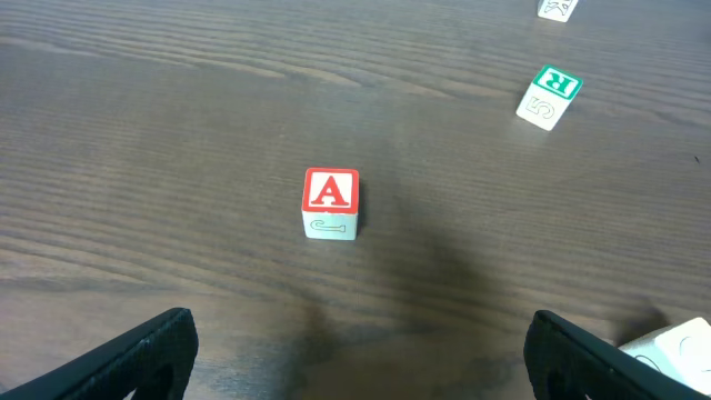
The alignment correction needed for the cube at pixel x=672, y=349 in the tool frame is 14.2 centimetres right and 5.8 centimetres down.
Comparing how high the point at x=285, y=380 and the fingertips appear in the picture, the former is lower.
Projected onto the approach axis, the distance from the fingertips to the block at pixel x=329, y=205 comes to 10.1 centimetres.
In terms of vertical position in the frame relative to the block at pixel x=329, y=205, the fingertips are further down.
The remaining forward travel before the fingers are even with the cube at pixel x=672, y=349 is 4.4 centimetres.
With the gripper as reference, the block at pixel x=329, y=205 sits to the left.
